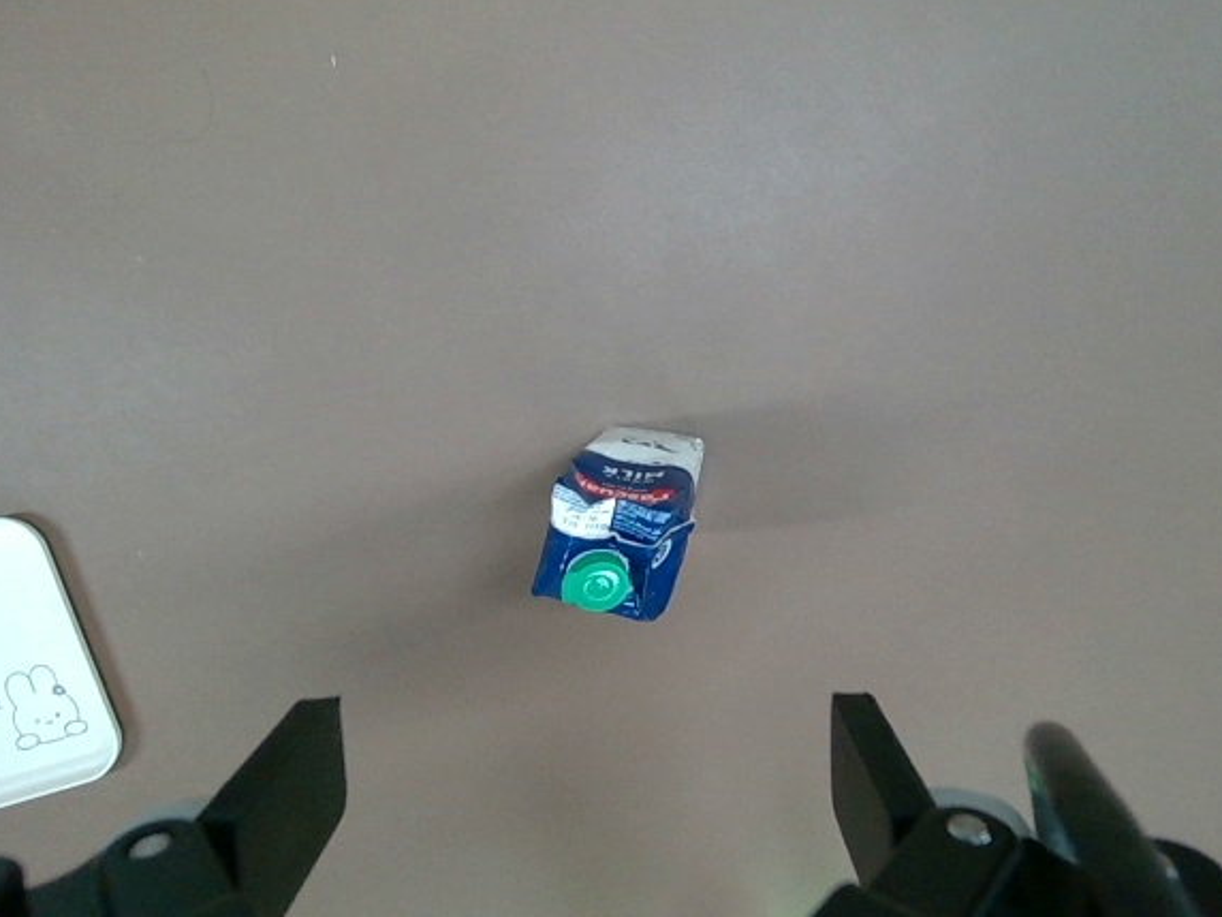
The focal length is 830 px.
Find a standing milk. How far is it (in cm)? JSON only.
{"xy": [620, 526], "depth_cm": 41.7}
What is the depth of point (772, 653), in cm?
63.2
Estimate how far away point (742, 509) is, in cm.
61.8
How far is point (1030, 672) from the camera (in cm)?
62.9
